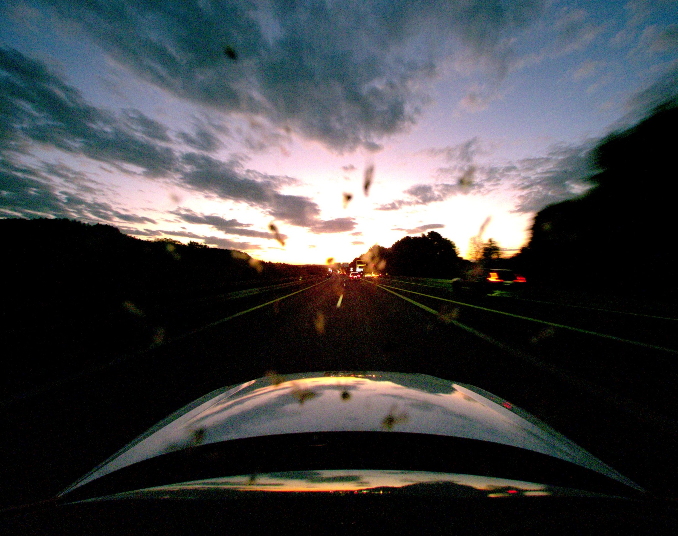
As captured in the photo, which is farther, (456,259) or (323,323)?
(456,259)

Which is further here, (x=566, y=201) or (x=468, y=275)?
(x=566, y=201)

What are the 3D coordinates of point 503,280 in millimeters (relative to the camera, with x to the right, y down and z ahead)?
(7900, 597, 12708)

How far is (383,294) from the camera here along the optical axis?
17.1m

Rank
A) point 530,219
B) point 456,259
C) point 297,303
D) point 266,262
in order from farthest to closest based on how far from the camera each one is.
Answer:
point 456,259
point 530,219
point 266,262
point 297,303

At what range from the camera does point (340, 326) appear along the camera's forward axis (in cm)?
748

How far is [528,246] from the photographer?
23454mm

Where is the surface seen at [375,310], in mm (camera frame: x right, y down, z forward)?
(1457, 1653, 10518)

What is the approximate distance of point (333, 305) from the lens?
39.1 ft

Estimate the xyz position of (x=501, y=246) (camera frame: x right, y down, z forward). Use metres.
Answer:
(21.31, -2.82, 34.70)

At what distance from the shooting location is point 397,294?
663 inches

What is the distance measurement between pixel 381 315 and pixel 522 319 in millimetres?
4207

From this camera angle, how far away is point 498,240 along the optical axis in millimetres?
34386

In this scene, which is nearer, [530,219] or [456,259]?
[530,219]

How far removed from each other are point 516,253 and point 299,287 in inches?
891

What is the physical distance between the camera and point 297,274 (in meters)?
28.0

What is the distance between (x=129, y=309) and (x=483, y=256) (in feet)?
122

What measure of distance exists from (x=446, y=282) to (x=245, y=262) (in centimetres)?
1999

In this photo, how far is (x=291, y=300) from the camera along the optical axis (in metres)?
15.1

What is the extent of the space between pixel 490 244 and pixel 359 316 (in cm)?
3246

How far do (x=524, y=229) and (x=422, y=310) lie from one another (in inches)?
784

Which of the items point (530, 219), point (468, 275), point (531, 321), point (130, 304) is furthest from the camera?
point (530, 219)

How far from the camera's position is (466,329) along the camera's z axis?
22.0 feet
